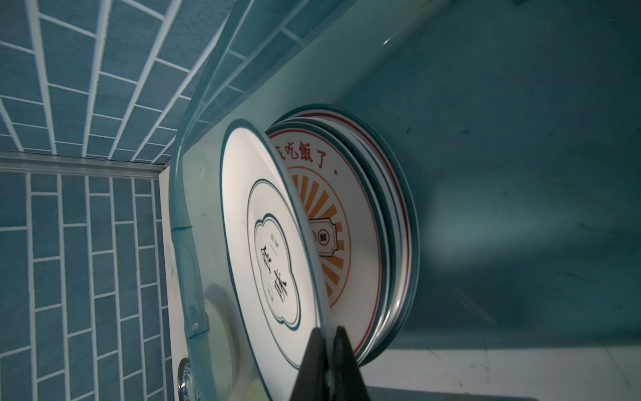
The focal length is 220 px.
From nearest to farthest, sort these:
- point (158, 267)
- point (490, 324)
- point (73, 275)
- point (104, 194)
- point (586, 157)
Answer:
point (586, 157) → point (490, 324) → point (73, 275) → point (104, 194) → point (158, 267)

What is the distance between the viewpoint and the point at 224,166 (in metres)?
0.186

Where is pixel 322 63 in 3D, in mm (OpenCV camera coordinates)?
(-1, -125, 211)

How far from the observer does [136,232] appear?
576 mm

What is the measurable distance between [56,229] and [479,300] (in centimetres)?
74.6

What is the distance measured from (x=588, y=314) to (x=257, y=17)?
29.8 cm

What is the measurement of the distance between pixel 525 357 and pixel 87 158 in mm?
765

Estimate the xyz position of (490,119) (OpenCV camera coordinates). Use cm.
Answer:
(9.4, -4.6, 12.7)

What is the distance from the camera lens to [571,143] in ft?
0.349

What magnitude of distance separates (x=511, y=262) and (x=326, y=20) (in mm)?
229

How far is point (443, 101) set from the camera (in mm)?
142

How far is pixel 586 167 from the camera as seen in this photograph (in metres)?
0.103

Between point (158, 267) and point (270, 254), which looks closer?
point (270, 254)

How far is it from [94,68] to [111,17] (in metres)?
0.091

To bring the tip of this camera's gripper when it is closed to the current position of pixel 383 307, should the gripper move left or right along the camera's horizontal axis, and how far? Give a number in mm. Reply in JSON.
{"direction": "right", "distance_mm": 34}

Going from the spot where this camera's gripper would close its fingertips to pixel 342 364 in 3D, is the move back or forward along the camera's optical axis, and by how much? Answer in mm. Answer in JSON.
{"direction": "back", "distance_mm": 23}

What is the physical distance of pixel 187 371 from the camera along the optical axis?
44.6 centimetres

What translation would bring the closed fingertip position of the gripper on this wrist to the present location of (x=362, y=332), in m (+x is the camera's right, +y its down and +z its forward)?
(0.023, 0.019, 0.038)

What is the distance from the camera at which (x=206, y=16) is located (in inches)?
8.29

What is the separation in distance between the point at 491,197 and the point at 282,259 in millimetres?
128

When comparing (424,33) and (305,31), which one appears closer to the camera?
(424,33)

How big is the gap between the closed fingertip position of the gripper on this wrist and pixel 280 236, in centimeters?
6.3

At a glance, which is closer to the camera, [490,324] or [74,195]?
[490,324]

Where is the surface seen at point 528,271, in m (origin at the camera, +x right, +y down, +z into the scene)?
(0.107, 0.031, 0.117)

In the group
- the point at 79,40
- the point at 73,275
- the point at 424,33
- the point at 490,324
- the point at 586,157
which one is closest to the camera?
the point at 586,157

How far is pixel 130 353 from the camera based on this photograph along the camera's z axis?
546 millimetres

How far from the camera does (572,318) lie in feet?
0.350
